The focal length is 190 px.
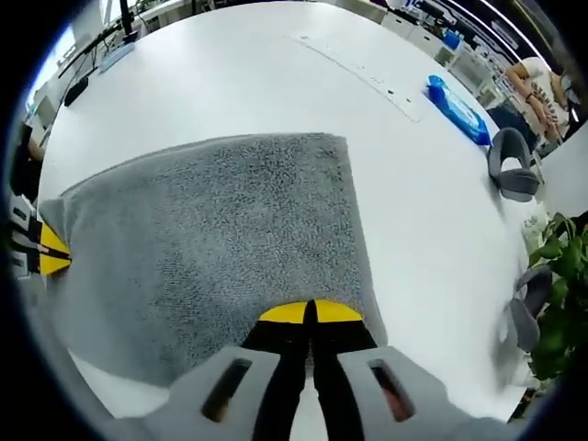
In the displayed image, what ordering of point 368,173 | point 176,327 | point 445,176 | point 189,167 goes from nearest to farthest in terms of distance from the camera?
point 176,327 < point 189,167 < point 368,173 < point 445,176

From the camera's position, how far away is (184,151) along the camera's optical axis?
0.418 feet

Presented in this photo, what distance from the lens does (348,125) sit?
0.18 meters

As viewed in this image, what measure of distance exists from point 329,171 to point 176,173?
0.380 feet

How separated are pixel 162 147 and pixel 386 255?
22.0 cm

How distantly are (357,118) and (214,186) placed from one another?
0.537ft

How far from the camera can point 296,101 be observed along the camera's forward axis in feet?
0.60

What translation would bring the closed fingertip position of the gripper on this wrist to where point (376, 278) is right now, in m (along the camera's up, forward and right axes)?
(0.006, 0.009, 0.045)

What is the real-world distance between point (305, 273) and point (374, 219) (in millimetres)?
75

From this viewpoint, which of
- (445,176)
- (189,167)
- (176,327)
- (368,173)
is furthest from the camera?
(445,176)

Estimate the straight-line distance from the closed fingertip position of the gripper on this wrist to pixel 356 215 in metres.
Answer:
0.06

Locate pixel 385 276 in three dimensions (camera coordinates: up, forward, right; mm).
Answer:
(-49, 139, 65)

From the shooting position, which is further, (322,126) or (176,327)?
(322,126)

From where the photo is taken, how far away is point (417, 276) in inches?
5.67

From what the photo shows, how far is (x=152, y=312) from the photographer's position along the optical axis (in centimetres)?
8.9

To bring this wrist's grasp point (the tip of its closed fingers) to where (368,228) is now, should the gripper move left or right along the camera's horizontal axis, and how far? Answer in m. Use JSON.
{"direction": "right", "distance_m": 0.041}

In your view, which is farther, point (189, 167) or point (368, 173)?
point (368, 173)

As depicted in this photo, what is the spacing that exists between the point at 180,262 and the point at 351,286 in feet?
0.37

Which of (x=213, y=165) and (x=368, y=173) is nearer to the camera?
(x=213, y=165)

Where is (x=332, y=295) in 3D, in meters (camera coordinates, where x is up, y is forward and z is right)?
(-0.051, 0.114, 0.018)

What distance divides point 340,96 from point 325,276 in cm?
19.9

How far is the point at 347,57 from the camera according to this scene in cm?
25.0

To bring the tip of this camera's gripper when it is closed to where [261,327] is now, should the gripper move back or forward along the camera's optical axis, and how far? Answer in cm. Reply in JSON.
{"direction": "back", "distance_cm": 5.2}

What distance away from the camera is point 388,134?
0.629 ft

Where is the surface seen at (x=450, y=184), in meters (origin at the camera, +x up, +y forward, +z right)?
(0.038, 0.192, 0.185)

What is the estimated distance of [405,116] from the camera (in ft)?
0.71

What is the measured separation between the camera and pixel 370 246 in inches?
5.69
